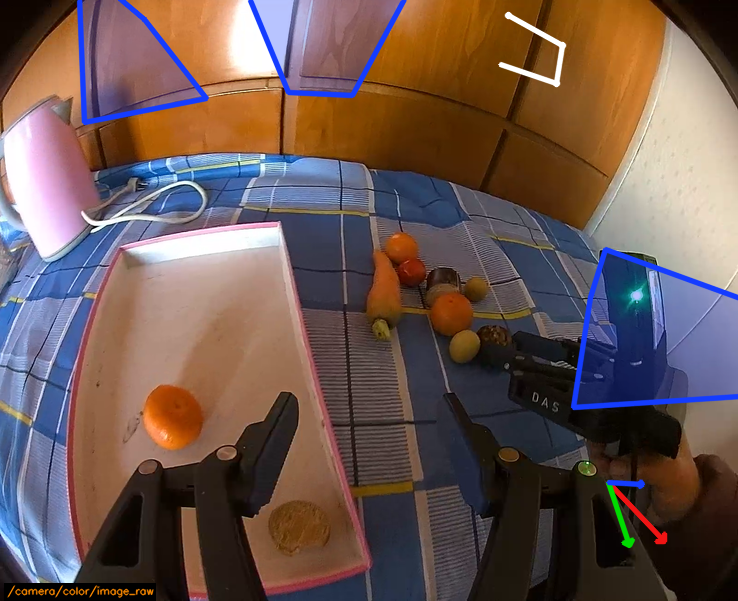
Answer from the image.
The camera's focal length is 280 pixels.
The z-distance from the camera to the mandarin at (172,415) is 13.2 cm.
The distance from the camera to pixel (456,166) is 45.7 cm.
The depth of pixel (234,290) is 23.6 cm.
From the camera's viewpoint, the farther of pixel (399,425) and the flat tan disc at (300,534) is pixel (399,425).
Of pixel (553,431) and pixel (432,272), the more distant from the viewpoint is pixel (432,272).
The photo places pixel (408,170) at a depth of 45.9 cm.
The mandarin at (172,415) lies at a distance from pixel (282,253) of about 17.5 cm.
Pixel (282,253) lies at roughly 25.4 cm from the camera.
